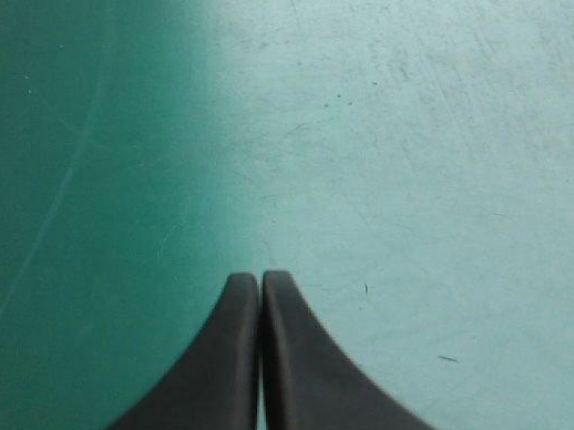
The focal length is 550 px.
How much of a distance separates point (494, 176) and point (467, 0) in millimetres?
174

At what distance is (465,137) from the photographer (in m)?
0.351

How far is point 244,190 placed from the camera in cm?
31.6

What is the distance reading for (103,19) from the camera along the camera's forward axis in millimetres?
388

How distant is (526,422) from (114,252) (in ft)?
0.694

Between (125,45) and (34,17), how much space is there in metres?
0.076

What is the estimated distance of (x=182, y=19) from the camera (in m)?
0.394

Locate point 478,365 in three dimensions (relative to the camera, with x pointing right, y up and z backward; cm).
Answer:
(8.9, -7.0, -27.3)

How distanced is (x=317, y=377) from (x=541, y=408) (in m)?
0.226

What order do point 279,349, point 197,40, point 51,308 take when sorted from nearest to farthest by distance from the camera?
point 279,349 → point 51,308 → point 197,40

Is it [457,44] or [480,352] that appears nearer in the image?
[480,352]

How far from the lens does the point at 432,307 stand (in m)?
0.287

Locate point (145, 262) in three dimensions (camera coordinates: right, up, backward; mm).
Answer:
(-74, -25, -288)

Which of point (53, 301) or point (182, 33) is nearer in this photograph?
point (53, 301)

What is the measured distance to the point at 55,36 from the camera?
37.5 cm

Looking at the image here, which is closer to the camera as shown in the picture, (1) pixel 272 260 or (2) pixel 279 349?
(2) pixel 279 349

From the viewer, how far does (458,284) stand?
29.5 cm

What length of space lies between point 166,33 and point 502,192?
24.9 centimetres

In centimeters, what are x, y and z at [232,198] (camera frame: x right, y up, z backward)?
(-3.1, 0.9, -31.2)

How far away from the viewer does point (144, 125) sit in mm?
336

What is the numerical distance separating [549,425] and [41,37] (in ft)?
1.246

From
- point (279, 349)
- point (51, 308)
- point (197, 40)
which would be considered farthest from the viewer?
point (197, 40)

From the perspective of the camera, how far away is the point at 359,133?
34.6 cm
